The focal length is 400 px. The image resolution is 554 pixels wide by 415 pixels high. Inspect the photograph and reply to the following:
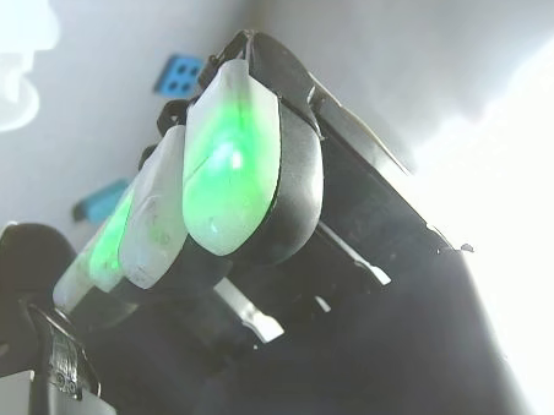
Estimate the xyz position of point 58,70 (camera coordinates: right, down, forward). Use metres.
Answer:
(-0.171, -0.107, 0.340)

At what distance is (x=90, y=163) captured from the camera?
17.40 inches

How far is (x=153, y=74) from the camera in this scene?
425 mm

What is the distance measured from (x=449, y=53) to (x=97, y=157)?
1.282ft

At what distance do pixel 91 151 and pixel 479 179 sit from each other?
44.3 centimetres

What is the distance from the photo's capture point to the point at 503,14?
41.0cm

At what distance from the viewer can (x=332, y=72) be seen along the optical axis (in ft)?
1.665

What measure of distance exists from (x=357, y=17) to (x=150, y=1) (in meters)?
0.224

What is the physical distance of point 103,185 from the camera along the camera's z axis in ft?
1.587

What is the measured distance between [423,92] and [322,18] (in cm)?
14.1

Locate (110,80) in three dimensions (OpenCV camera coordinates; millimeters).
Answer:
(-149, -114, 388)

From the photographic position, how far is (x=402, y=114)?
493 millimetres

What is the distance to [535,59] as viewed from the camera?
41.7cm

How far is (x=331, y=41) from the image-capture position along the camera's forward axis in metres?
0.490

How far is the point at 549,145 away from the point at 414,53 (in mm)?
183

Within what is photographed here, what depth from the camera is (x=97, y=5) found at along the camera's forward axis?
328 millimetres

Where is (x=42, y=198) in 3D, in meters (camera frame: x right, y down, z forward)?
(-0.236, -0.008, 0.423)

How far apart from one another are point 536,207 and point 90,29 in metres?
0.505
